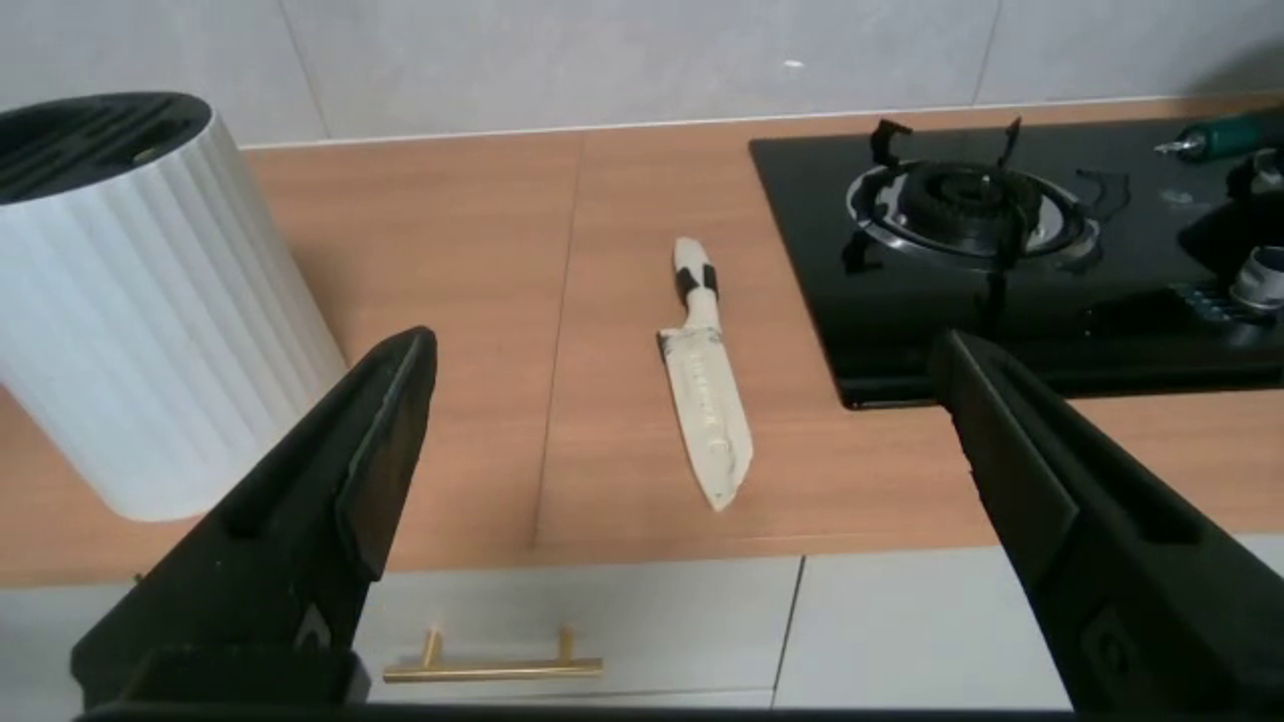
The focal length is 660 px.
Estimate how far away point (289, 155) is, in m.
0.791
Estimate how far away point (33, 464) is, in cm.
40.7
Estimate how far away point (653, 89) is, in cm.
79.4
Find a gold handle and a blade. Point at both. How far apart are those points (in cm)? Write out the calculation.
Gold handle: at (546, 668), depth ≈ 43.3 cm
Blade: at (707, 398), depth ≈ 41.0 cm
Offset in the image plane ≈ 20.9 cm
Depth offset = 43.3 - 41.0 = 2.3 cm
Distance = √(offset in the image plane² + depth offset²) = √(20.9² + 2.3²) = 21.0 cm
